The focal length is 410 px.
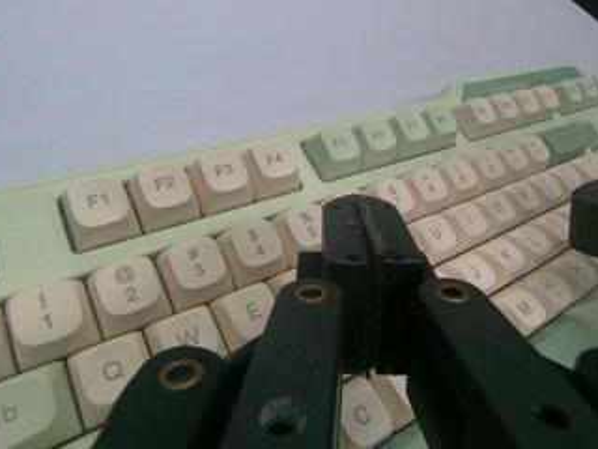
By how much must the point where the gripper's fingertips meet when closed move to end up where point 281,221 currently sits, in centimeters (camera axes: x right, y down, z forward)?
(-2.0, -0.3, 1.9)

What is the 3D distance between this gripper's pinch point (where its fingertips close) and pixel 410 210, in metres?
0.047

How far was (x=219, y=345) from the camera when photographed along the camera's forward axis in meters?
0.108

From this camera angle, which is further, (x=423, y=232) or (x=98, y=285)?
(x=423, y=232)

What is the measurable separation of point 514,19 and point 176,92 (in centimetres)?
33.5

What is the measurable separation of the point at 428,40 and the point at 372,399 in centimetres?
27.9

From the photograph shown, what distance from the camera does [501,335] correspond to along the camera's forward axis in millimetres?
59

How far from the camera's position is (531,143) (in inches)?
7.54

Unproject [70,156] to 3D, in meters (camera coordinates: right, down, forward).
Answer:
(-0.093, -0.028, 0.168)

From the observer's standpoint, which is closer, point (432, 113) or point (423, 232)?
point (423, 232)

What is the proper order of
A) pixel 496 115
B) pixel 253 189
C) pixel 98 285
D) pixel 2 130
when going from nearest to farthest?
pixel 98 285, pixel 253 189, pixel 2 130, pixel 496 115

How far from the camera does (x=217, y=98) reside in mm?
209

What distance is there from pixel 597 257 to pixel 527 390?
113 millimetres

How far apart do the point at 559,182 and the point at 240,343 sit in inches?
6.67

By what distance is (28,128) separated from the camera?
0.560ft

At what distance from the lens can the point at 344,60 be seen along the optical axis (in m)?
0.257

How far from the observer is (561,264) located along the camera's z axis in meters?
0.159

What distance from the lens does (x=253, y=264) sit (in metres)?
0.120

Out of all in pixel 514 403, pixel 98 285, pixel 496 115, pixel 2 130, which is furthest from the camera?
pixel 496 115

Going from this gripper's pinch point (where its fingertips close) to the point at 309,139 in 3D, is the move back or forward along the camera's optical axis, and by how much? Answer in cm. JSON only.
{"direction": "forward", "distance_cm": 4.6}

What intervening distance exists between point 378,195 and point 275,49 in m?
0.143

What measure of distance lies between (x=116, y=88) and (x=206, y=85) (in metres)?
0.043

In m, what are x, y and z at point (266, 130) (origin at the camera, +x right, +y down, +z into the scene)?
(-0.016, -0.047, 0.205)

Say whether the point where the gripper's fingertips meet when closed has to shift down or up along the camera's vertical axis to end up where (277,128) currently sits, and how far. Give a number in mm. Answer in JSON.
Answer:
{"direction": "up", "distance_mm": 51}

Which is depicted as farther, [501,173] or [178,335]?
[501,173]

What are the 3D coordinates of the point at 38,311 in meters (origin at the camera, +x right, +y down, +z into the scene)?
(-0.062, 0.021, 0.098)

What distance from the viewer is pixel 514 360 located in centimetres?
5.4
